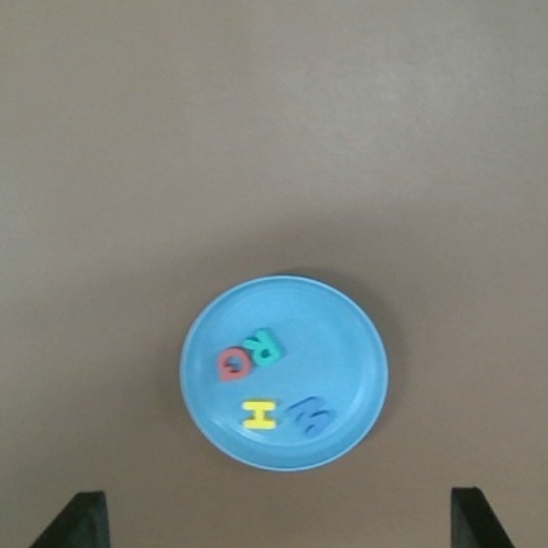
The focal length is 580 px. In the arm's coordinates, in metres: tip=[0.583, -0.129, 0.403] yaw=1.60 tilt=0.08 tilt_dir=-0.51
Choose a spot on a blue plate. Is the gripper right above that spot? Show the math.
Blue plate: pixel (354, 344)
Going straight down, the gripper lands at: (321, 271)
Offset right in the picture ≈ 0.031 m
Offset up in the picture ≈ -0.071 m
Picture right, in the arm's axes = (cos(yaw), sin(yaw)) = (cos(1.60), sin(1.60)) = (-0.029, 1.000)
Picture up, in the arm's axes = (-sin(yaw), cos(yaw)) = (-1.000, -0.029)
Move = offset right · picture right + offset up · picture up = 0.031 · (-0.029, 1.000) + (-0.071) · (-1.000, -0.029) = (0.070, 0.033) m
New position = tip + move = (0.583, -0.129) + (0.070, 0.033) = (0.653, -0.096) m
Length of the move = √(0.070² + 0.033²) = 0.077 m
Lined up (within 0.02 m)? 0.077 ≥ 0.02, so no
